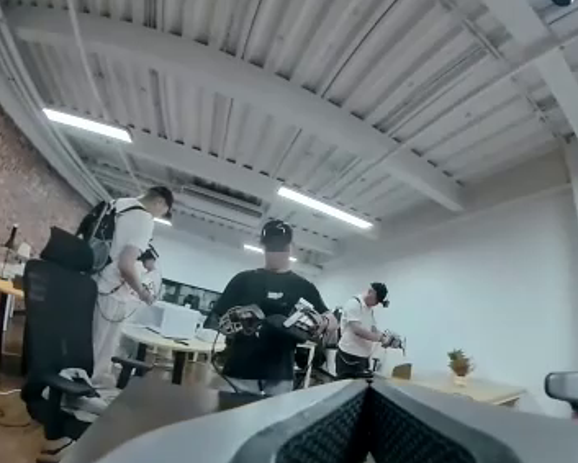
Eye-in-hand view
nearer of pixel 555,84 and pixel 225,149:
Pixel 555,84.
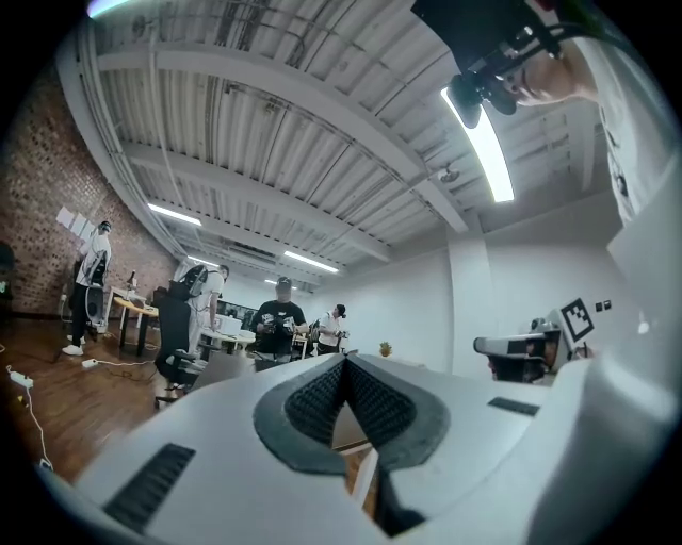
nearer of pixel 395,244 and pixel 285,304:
Pixel 285,304.
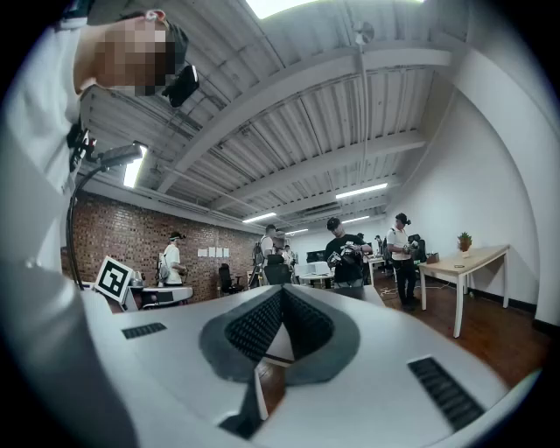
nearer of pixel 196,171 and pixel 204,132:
Pixel 204,132.
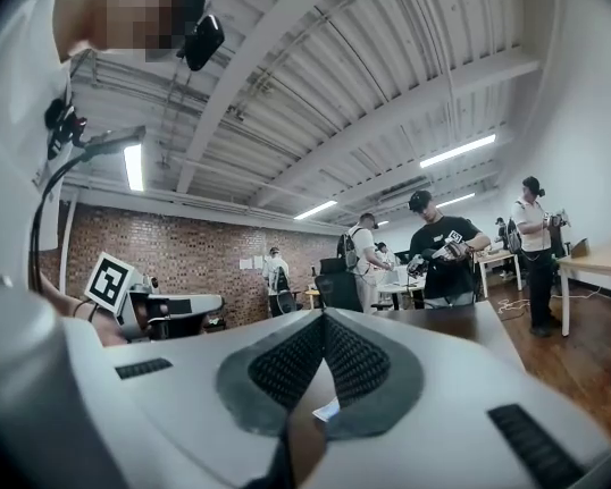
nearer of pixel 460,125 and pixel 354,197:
Pixel 460,125.
